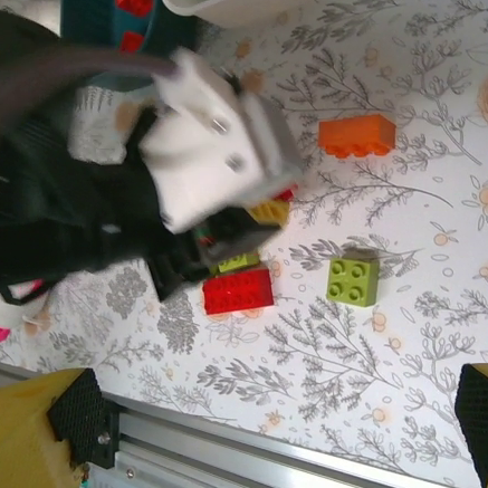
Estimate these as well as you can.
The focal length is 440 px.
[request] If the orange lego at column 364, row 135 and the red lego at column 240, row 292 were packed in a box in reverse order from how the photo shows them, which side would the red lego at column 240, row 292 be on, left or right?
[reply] Right
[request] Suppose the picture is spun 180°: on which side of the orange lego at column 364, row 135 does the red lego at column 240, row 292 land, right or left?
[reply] Right
